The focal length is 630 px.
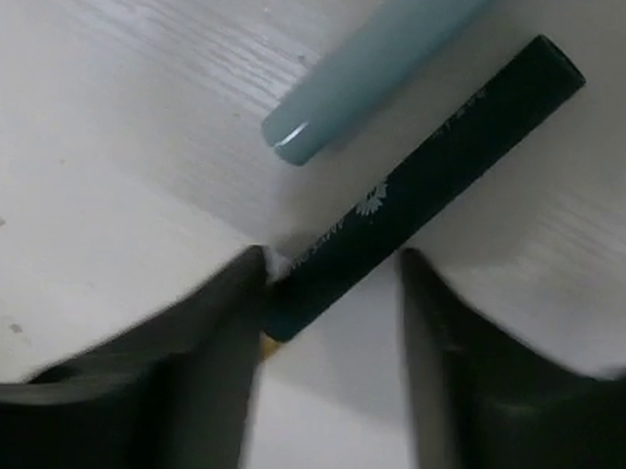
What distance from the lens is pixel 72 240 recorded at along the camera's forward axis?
172mm

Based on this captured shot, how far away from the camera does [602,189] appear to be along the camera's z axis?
5.01 inches

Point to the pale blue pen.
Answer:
(415,26)

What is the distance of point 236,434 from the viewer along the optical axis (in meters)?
0.116

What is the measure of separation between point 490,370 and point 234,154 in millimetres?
85

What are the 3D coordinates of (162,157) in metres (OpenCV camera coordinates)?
(-0.035, -0.018, 0.150)

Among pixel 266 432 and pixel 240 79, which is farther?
pixel 266 432

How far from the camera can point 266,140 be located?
0.461 ft

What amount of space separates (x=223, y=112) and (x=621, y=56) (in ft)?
0.273

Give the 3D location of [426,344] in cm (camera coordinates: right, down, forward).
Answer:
(1.7, 1.7, 9.6)

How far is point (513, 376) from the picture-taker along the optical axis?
0.075 meters

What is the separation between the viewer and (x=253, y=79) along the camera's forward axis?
0.134m

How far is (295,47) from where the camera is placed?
127 millimetres

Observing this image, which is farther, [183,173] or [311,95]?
[183,173]

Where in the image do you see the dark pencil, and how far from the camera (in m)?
[439, 178], 0.126 m

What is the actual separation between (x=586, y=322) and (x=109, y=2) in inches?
5.09

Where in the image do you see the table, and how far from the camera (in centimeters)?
(71, 122), 15.2 centimeters

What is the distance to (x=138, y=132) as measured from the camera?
14.8 cm

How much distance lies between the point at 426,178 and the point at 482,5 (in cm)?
3.5

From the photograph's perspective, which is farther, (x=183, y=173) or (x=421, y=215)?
(x=183, y=173)
